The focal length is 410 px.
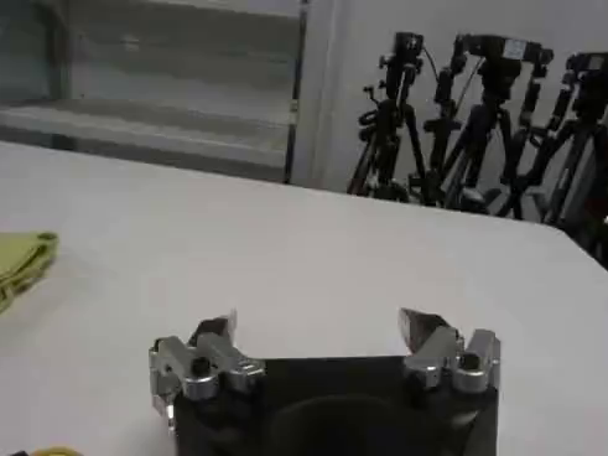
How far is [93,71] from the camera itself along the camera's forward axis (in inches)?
57.15

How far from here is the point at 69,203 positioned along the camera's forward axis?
50.0 cm

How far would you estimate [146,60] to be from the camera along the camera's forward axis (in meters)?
1.407

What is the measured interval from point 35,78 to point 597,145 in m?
1.732

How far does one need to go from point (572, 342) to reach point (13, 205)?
59.9 centimetres

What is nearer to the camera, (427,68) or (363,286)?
(363,286)

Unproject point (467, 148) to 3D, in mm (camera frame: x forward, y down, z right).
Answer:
(1149, -225, 461)

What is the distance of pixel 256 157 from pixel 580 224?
88.6cm

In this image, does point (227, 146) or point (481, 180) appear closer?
point (227, 146)

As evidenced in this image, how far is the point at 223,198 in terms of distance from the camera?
566 millimetres

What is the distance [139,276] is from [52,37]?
1427mm

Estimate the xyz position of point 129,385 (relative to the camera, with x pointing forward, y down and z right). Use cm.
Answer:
(25.4, 9.8, -10.9)

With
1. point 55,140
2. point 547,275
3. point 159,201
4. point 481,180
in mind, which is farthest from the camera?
point 55,140

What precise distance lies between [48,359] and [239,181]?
40.8cm

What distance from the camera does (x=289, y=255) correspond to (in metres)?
0.438

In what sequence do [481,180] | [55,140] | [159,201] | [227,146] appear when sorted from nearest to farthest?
[159,201] → [227,146] → [481,180] → [55,140]

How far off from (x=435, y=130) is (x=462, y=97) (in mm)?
315

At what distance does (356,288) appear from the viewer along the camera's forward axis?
39.3 centimetres

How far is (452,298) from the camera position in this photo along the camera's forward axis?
0.395m

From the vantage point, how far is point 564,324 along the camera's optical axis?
0.371 metres

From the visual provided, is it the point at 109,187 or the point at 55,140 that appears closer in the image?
the point at 109,187

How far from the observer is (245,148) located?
1.072m

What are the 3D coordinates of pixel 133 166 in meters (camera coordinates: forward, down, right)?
(0.650, -0.096, -0.268)
